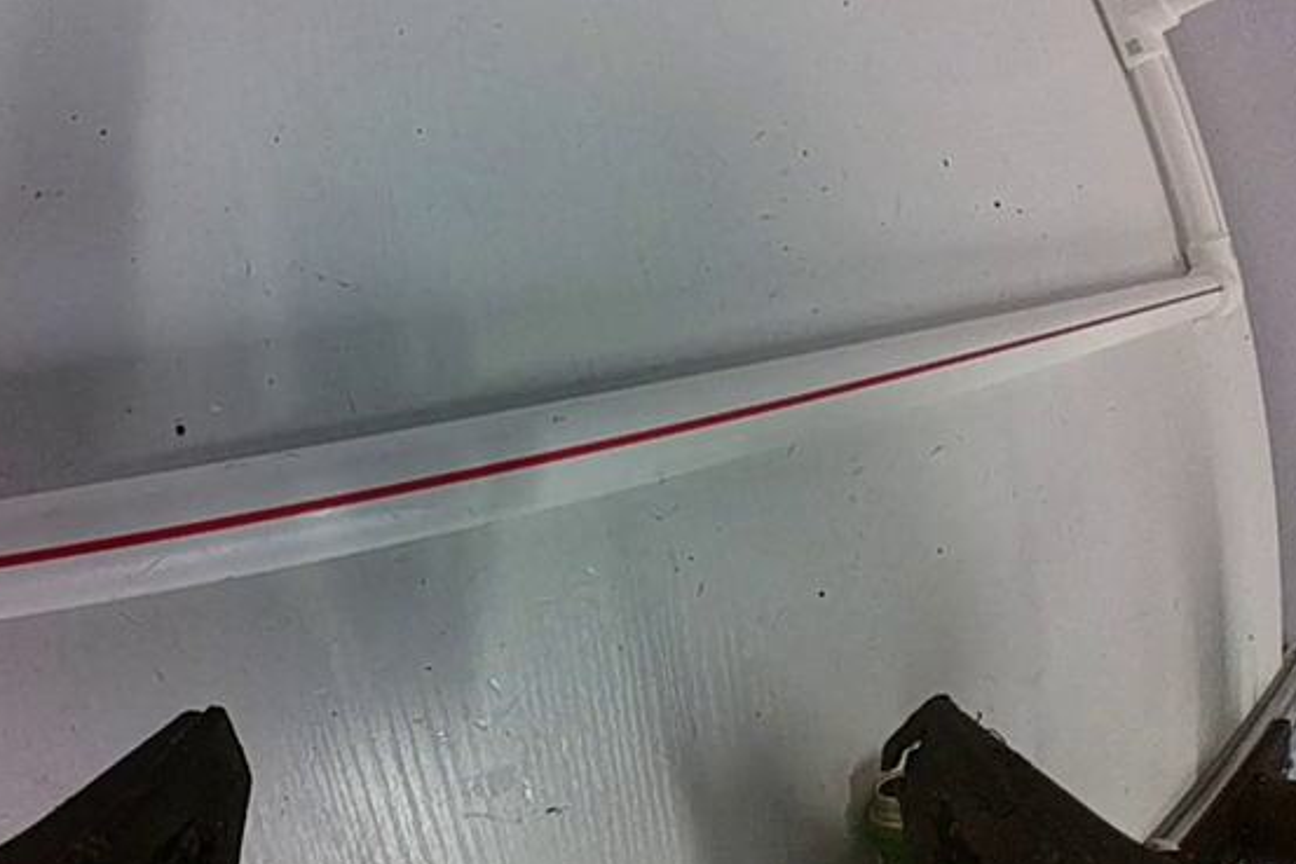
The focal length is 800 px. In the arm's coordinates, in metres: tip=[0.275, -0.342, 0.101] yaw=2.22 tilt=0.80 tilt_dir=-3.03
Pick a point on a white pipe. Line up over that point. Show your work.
White pipe: pixel (127, 537)
Going straight down, the gripper lands at: (389, 649)
Error right in the picture ≈ -0.064 m
Error up in the picture ≈ 0.025 m
Picture right, in the arm's axes = (cos(yaw), sin(yaw)) = (cos(2.22), sin(2.22)) = (-0.605, 0.797)
Picture up, in the arm's axes = (-sin(yaw), cos(yaw)) = (-0.797, -0.605)
Move = error right × picture right + error up × picture up = -0.064 × (-0.605, 0.797) + 0.025 × (-0.797, -0.605) = (0.019, -0.066) m
Target = tip + move = (0.275, -0.342) + (0.019, -0.066) = (0.294, -0.408) m
Length of the move = √(0.019² + (-0.066)²) = 0.069 m
Already lined up (within 0.02 m)? 0.069 ≥ 0.02, so no
